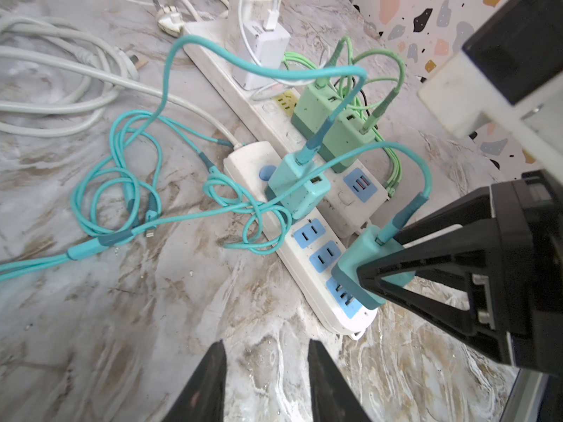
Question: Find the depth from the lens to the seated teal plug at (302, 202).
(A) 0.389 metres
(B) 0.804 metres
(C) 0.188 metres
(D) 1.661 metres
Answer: (C)

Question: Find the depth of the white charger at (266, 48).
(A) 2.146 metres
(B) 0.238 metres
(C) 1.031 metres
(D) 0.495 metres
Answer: (B)

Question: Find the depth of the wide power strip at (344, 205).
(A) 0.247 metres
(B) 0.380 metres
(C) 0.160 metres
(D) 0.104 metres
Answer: (A)

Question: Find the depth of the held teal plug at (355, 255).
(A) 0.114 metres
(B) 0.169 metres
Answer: (B)

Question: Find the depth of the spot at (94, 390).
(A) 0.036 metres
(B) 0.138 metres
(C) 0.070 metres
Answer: (B)

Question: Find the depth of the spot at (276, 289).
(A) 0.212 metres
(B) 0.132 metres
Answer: (A)

